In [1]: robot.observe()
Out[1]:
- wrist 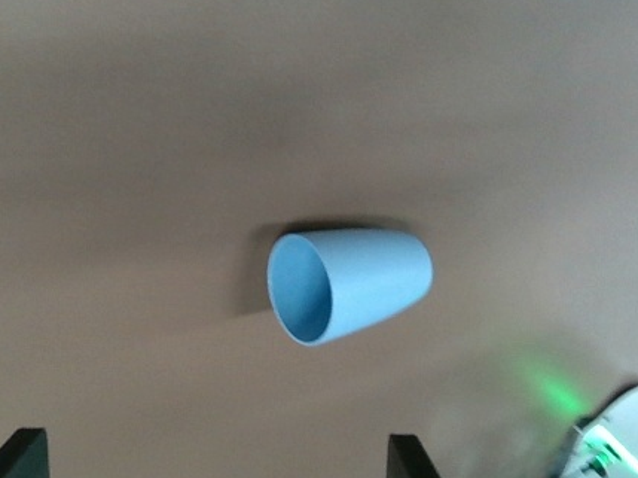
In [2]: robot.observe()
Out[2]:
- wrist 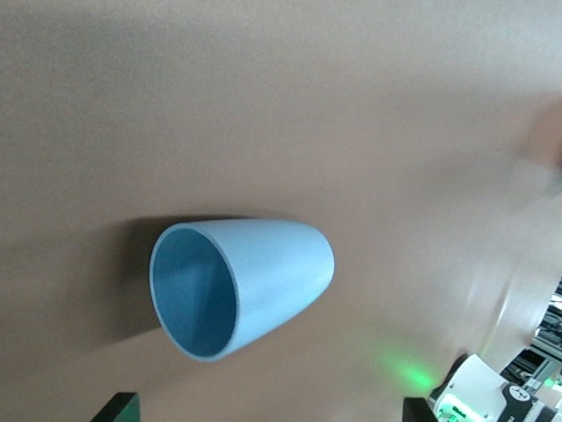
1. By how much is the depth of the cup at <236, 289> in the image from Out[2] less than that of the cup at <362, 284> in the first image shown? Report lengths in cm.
15.7 cm
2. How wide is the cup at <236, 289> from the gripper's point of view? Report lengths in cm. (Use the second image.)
7.2 cm
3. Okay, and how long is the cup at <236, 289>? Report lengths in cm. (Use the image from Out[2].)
11.5 cm
